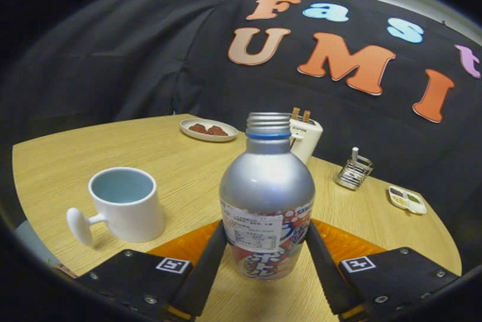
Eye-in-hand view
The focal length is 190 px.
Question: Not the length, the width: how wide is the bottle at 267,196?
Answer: around 6.1 centimetres

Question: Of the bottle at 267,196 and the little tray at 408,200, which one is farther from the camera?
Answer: the little tray

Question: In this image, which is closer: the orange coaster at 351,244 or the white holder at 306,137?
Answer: the orange coaster

